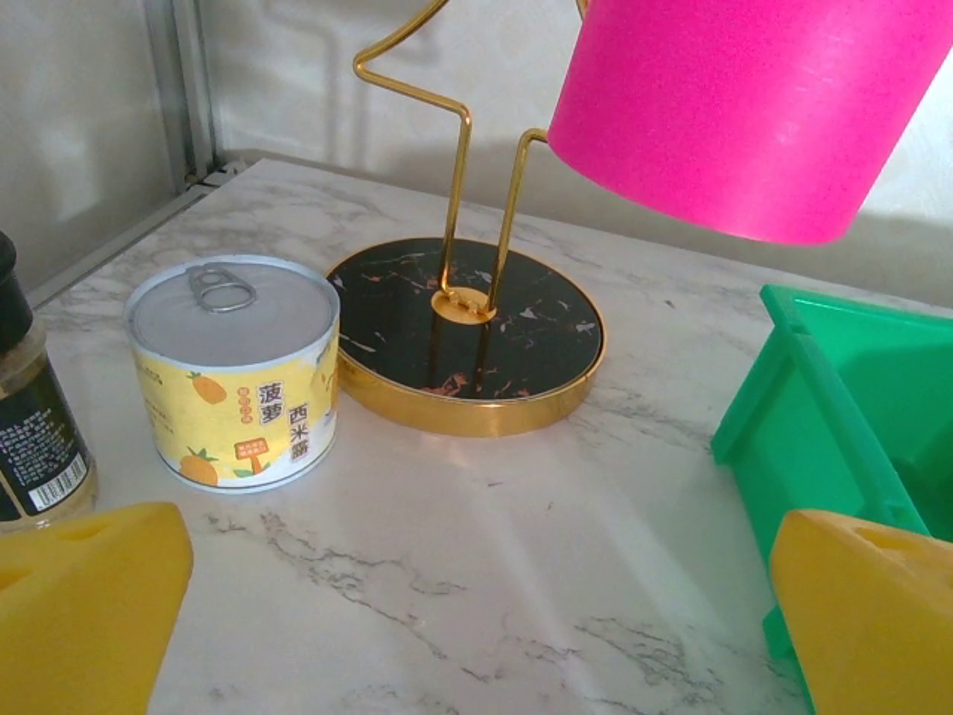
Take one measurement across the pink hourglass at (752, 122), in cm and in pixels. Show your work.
Actual size ≈ 8.1 cm
Edge pixels: (551, 122), (909, 122)
Apparent size = 909 - 551 = 358 px
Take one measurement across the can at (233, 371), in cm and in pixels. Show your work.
Actual size ≈ 9.6 cm
Edge pixels: (233, 255), (233, 492)
Apparent size = 492 - 255 = 237 px
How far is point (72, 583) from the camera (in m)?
0.07
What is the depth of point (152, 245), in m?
0.35
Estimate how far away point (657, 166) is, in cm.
12.8
